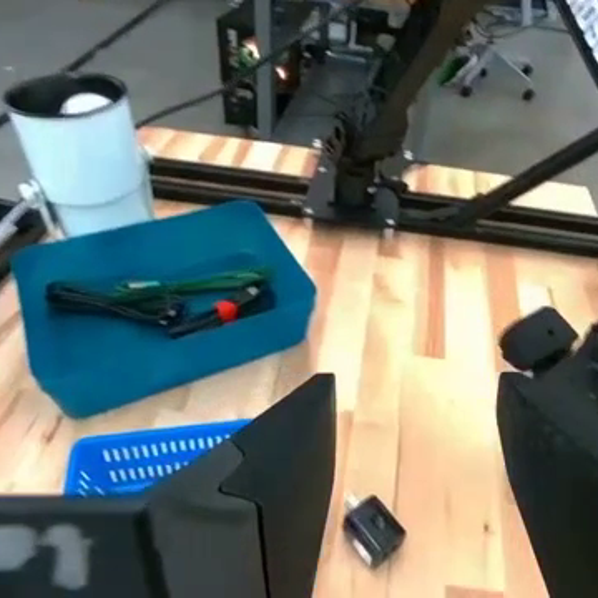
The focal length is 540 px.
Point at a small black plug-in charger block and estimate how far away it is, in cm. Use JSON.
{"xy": [376, 532], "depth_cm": 39.8}
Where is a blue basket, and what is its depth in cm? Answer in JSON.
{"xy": [183, 243], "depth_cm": 61.3}
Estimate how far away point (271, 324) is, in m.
0.52
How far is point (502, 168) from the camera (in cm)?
257.8
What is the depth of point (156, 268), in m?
0.62
